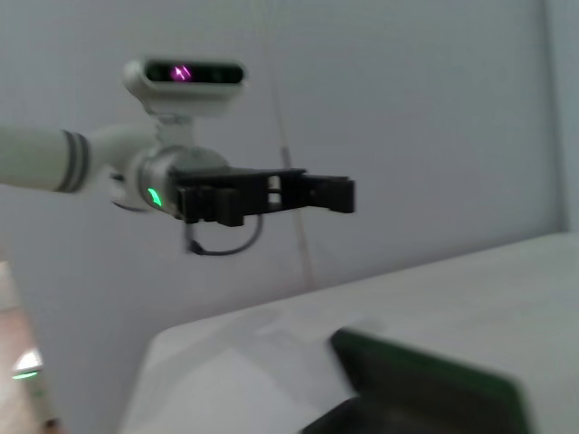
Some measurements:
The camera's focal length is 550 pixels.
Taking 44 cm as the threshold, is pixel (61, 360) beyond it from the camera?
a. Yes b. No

a.

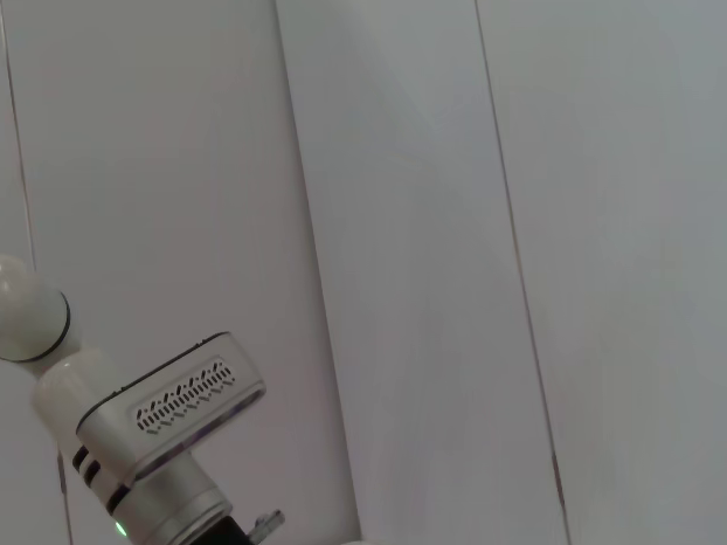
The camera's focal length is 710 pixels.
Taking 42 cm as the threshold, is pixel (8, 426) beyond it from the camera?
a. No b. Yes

b.

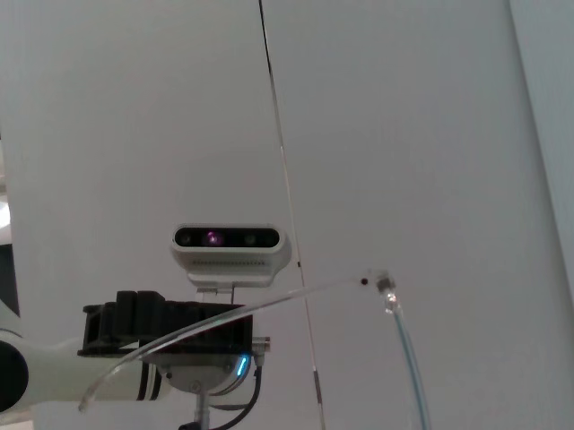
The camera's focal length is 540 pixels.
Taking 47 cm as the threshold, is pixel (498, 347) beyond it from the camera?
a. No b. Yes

b.

